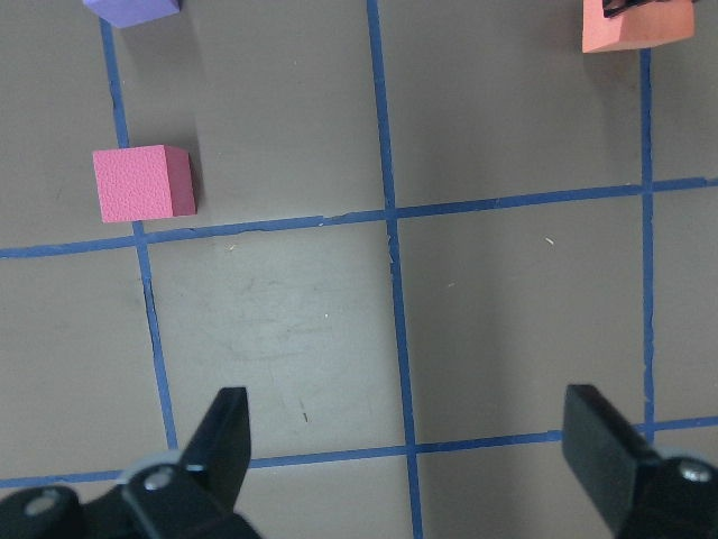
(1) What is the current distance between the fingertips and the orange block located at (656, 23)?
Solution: About 39.5 cm
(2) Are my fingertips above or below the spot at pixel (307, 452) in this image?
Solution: Above
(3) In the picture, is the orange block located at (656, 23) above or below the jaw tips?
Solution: Above
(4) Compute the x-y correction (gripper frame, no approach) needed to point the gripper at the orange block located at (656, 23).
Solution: 20.5 cm right, then 17.3 cm up
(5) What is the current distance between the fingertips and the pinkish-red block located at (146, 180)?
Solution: About 35.3 cm
